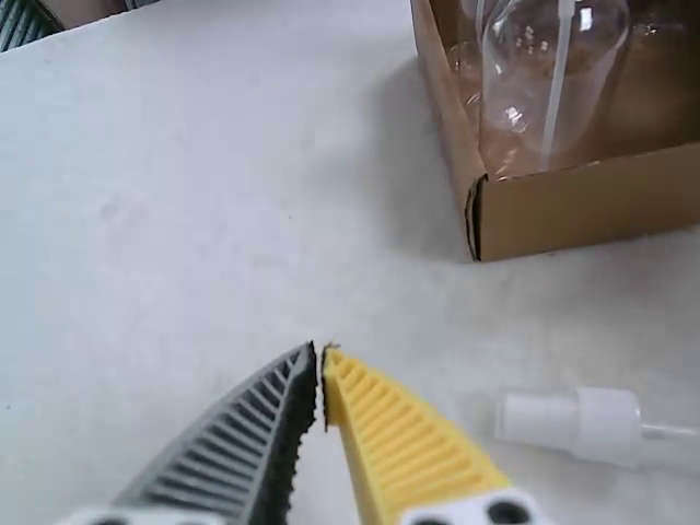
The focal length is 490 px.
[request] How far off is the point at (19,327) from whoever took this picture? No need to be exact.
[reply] Roughly 298 millimetres from the viewpoint.
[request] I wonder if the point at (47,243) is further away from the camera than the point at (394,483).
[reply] yes
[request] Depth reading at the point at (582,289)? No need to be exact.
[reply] Roughly 236 millimetres.
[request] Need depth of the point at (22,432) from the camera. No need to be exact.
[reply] Looks like 258 millimetres.
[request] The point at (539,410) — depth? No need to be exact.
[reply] It's about 196 millimetres away.
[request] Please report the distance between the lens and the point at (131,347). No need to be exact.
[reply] 272 millimetres.
